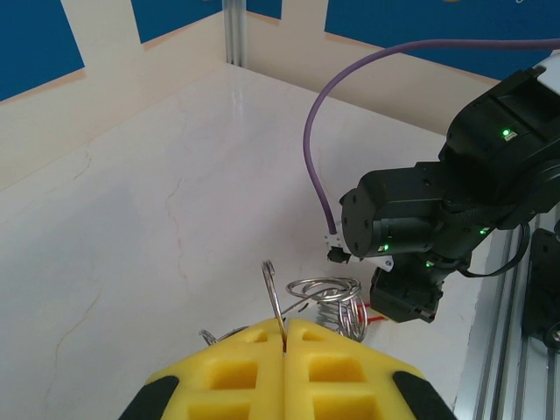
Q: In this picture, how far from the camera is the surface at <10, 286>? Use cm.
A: Roughly 43.5 cm
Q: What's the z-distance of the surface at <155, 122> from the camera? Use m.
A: Roughly 0.701 m
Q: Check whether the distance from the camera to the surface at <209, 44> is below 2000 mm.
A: Yes
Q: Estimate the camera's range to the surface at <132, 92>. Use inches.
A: Roughly 27.1 in
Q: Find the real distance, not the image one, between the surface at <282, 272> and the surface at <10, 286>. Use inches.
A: Roughly 13.7 in
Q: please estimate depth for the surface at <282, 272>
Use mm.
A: Roughly 473 mm
